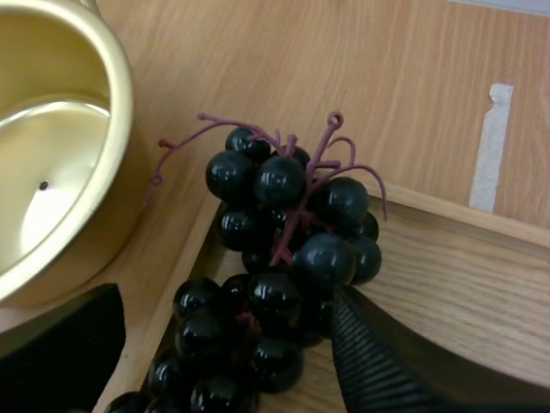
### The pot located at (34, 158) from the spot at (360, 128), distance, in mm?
about 195 millimetres

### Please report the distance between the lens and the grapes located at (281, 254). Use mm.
about 152 millimetres

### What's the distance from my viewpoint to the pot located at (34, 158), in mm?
about 222 millimetres

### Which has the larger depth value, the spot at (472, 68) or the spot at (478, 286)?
the spot at (472, 68)

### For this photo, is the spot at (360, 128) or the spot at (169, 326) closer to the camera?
the spot at (169, 326)

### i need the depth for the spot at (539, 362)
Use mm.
about 161 millimetres

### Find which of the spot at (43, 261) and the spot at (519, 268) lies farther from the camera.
the spot at (519, 268)

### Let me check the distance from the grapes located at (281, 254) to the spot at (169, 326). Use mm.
about 61 millimetres

